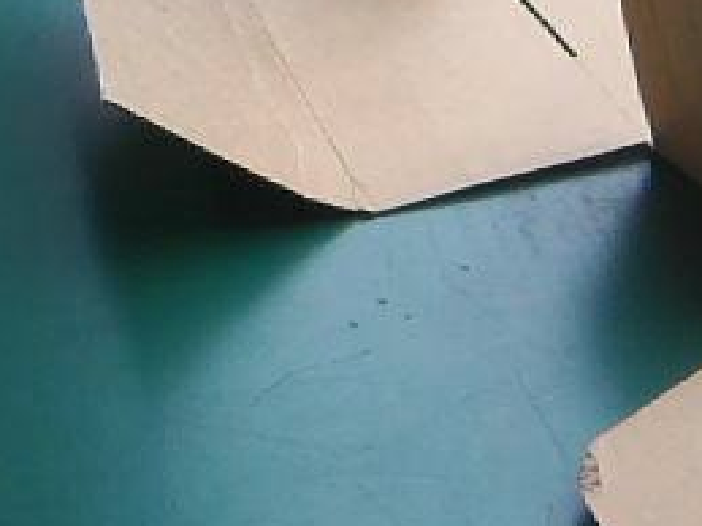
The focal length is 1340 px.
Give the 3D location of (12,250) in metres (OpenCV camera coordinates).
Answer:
(-0.108, -0.004, 0.424)

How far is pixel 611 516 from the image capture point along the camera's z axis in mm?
328

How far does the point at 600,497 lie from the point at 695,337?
0.07 meters

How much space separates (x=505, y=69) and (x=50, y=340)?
200 millimetres

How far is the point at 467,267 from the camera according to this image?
407mm

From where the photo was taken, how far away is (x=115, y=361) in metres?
0.38

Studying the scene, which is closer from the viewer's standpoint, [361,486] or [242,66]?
[361,486]

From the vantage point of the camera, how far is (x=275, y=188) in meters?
0.44

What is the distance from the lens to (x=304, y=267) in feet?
1.35

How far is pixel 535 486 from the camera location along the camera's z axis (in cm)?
33.8

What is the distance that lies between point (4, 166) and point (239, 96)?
8.6 centimetres

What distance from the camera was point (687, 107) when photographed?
41.5 centimetres

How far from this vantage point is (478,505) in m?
0.33

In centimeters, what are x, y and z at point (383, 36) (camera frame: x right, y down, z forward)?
(1.2, -8.7, 51.6)

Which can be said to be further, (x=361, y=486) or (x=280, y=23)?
(x=280, y=23)

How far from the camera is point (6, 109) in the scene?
49.0cm

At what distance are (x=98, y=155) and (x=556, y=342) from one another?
179mm

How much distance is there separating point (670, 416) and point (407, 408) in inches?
2.72

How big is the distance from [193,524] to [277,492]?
23 mm

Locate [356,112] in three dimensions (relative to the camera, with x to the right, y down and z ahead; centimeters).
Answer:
(0.2, -5.3, 47.5)
